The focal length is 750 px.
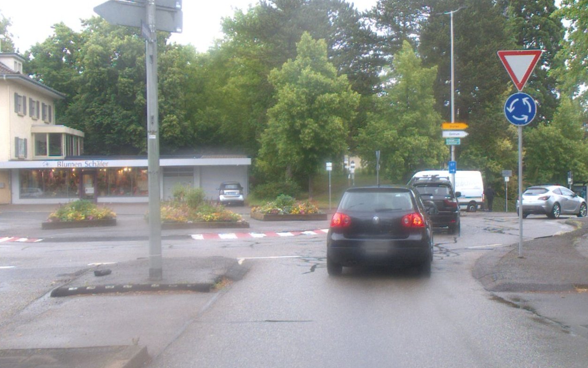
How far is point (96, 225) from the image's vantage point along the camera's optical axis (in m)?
27.4

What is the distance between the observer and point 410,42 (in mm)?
58846

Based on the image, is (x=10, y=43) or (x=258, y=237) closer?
(x=258, y=237)

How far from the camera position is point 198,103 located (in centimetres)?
7431

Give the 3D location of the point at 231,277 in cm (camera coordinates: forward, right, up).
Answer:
(1193, -97, -140)

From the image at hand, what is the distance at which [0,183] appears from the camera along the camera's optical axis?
5663 centimetres

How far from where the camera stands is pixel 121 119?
2739 inches

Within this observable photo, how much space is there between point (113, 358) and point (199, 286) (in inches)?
179

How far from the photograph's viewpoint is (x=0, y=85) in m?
56.6

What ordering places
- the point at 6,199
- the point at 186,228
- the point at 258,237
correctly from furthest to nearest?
1. the point at 6,199
2. the point at 186,228
3. the point at 258,237

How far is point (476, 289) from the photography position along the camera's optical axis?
10884mm

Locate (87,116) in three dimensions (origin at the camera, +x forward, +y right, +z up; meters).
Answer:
(70.83, -18.98, 5.92)

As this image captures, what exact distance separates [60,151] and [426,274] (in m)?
55.4

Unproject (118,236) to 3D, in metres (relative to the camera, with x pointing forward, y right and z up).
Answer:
(22.55, -5.16, -1.46)

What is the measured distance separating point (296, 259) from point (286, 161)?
36.2m

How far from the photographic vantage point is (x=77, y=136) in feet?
221

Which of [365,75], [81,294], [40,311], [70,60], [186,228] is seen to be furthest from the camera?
[70,60]

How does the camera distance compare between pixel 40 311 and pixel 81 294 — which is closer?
pixel 40 311

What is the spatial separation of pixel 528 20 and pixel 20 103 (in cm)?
4637

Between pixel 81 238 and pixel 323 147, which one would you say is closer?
pixel 81 238

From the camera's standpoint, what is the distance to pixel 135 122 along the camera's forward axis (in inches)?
2766

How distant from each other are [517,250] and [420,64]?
4563 centimetres

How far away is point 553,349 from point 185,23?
24.0 ft
